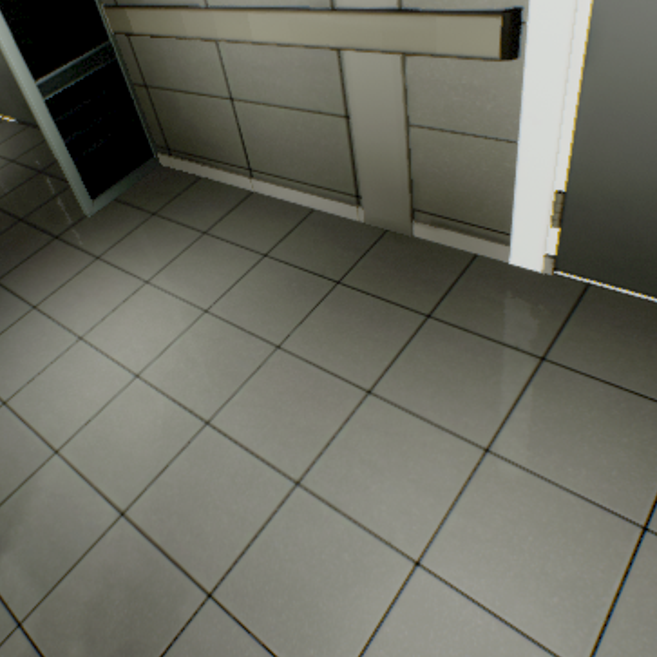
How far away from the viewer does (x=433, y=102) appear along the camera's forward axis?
257 cm

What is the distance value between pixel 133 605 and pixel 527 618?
1271 millimetres

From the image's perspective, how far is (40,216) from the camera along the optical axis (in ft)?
12.9

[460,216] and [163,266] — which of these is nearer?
[460,216]

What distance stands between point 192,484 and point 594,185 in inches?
77.9

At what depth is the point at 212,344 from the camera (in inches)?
112

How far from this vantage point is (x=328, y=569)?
2.07 m

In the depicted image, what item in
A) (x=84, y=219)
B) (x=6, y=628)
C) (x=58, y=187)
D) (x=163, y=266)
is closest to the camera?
(x=6, y=628)

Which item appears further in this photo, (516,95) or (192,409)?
(192,409)

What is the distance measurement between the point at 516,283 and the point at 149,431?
1.81m

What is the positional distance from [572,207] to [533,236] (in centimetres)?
24

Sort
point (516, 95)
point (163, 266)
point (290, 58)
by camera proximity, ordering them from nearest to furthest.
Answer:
point (516, 95)
point (290, 58)
point (163, 266)

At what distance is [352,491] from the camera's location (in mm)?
2247

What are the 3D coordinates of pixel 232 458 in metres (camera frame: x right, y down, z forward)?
(-0.41, 0.52, 2.39)

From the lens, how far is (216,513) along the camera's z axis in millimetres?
2239

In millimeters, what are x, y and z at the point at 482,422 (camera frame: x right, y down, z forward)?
(562, 346, 2384)

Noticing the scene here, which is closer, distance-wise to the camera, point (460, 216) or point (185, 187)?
point (460, 216)

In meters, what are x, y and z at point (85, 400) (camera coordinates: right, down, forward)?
(-1.18, 0.35, 2.69)

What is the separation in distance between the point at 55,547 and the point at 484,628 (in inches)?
60.8

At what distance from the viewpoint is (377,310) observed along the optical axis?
285cm

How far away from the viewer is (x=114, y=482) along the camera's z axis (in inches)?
93.4

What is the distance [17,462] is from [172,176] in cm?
232

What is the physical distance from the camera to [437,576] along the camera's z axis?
6.64 ft
